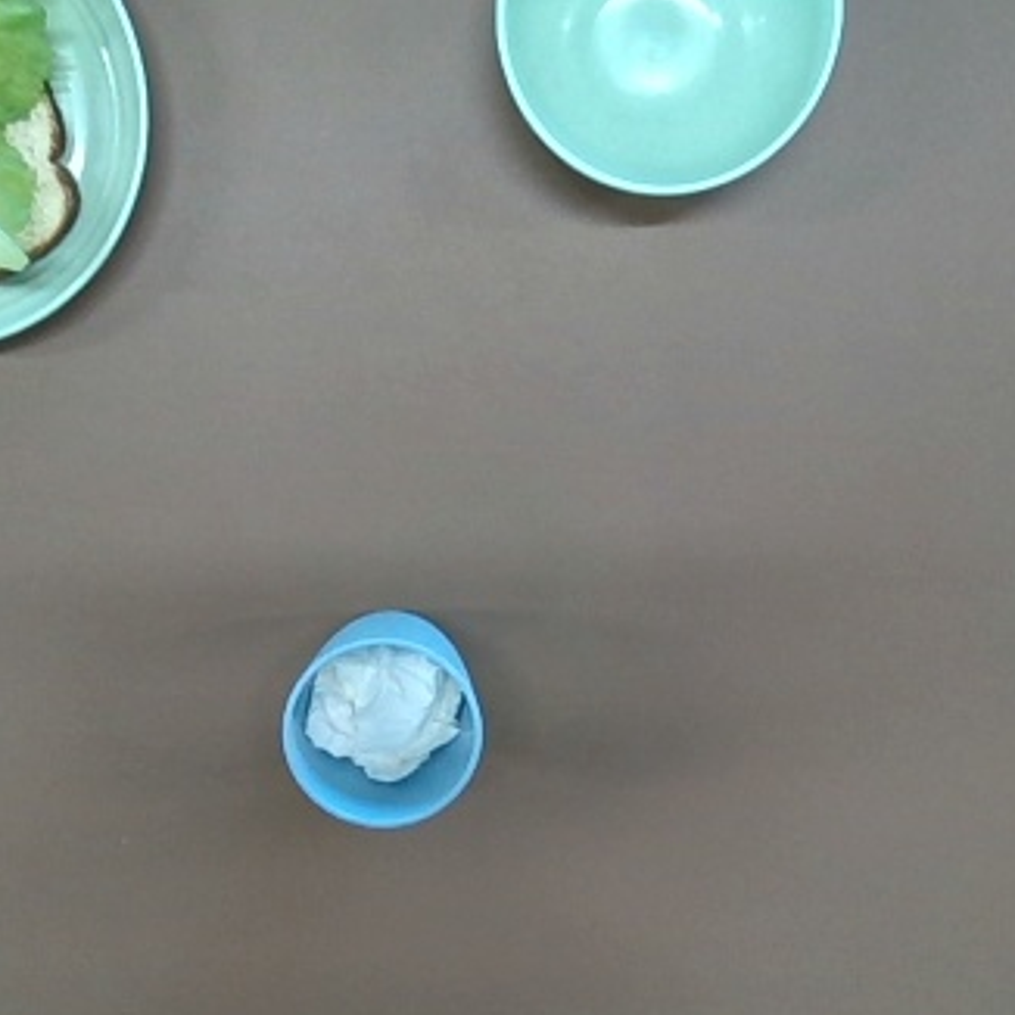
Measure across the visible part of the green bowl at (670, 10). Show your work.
Real size ~ 13.7 cm
Edges: (496, 21), (842, 21)
Size in pixels = 842 - 496 = 346 px
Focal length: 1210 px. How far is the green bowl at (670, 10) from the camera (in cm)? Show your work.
Depth = focal length * real size / size in pixels = 1210 * 13.7 / 346 = 47.9 cm
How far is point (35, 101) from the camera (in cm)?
50.4
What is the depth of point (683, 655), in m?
0.578
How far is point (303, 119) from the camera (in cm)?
52.2
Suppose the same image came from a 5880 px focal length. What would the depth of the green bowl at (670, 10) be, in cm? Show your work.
Depth = focal length * real size / size in pixels = 5880 * 13.7 / 346 = 232.8 cm
